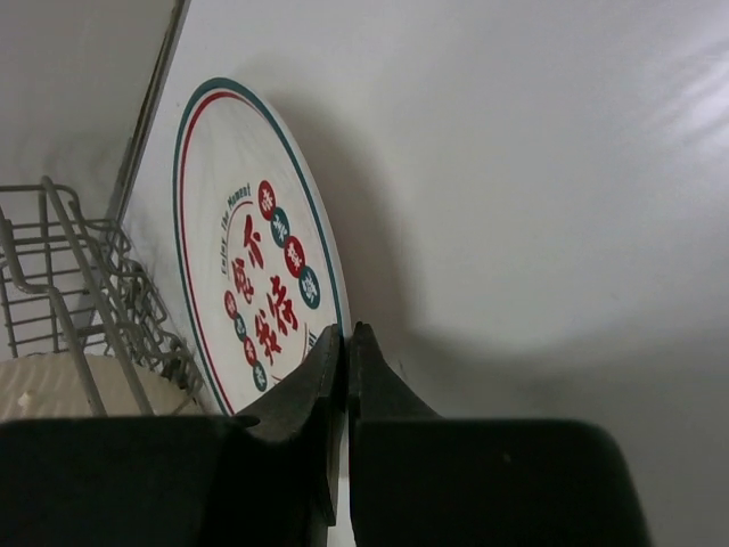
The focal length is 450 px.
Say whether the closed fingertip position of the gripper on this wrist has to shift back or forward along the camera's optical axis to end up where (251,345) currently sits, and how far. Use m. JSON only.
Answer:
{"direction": "forward", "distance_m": 0.085}

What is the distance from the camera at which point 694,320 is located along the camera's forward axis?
3.75 inches

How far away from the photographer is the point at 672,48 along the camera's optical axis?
9.0 cm

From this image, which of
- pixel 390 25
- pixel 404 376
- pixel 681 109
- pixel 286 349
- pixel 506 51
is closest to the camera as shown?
pixel 681 109

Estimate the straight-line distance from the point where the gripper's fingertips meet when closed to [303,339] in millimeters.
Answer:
44

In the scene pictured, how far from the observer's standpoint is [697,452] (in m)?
0.099

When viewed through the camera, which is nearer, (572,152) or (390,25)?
(572,152)

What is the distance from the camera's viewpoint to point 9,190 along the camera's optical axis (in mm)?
345

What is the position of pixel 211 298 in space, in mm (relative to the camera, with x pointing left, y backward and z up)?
(89, -257, -12)

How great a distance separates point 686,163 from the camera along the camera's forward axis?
91 mm

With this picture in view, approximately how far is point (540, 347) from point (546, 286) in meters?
0.017

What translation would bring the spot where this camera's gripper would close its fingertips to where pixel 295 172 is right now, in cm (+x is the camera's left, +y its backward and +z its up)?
(2.0, -1.0, 5.6)

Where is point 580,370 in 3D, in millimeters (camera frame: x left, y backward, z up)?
(-55, -116, -24)

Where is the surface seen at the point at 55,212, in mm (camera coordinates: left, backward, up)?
(262, -374, 54)

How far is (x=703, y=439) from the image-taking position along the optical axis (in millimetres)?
97

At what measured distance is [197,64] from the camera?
0.793 ft

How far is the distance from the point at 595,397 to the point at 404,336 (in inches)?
2.55

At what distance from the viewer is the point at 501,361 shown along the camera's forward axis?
133 millimetres

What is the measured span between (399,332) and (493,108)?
80 mm

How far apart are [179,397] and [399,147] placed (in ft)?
0.855

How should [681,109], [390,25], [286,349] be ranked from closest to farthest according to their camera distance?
[681,109] → [390,25] → [286,349]

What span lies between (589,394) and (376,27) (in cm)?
12.7

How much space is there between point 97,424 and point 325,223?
113 mm

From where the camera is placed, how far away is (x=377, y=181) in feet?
0.507

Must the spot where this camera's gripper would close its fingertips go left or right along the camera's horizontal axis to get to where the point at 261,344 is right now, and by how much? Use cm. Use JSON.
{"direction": "left", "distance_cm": 4.7}

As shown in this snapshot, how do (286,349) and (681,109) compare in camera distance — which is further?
(286,349)

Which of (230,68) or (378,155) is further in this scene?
(230,68)
